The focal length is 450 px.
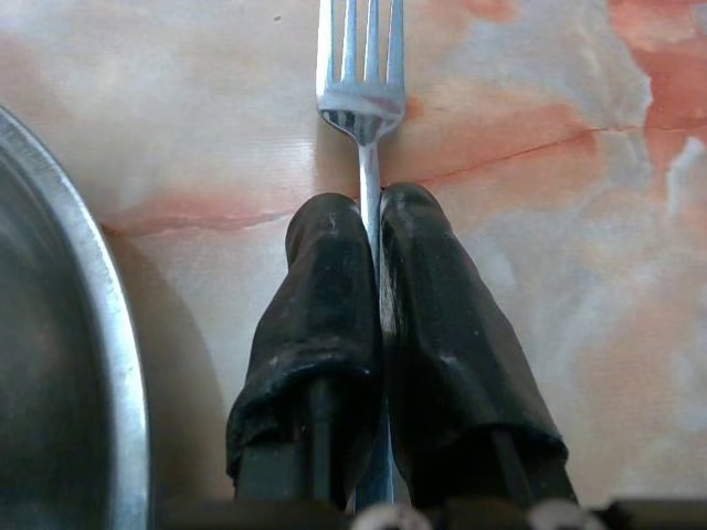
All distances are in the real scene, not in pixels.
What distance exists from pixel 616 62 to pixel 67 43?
162 millimetres

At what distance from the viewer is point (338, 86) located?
0.418 feet

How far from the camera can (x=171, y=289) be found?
0.10 meters

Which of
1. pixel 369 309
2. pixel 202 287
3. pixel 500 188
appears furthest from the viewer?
pixel 500 188

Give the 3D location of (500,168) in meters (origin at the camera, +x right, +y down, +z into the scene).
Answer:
(0.041, -0.025, 0.121)

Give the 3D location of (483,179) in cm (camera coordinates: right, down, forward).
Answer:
(3.5, -2.2, 11.9)

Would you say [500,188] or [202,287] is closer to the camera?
[202,287]

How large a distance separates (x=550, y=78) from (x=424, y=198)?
6.6cm

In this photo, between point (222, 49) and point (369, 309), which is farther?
point (222, 49)

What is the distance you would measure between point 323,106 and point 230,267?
5.7cm

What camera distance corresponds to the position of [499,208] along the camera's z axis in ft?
0.38

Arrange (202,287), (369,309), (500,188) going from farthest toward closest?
(500,188), (202,287), (369,309)

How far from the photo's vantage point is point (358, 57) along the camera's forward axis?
0.13m

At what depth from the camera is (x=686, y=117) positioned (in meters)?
0.13

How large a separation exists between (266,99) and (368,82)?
3.1 cm

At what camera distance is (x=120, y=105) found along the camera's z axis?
0.11 meters

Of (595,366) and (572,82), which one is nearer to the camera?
(595,366)

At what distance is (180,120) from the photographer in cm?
11.4

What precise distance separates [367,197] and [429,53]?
4.9 cm

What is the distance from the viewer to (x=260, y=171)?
0.360 ft

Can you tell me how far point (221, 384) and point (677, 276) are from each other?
11.0 cm

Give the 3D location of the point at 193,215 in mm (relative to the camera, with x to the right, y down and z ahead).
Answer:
(-36, -11, 103)

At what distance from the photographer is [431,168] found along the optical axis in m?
0.12
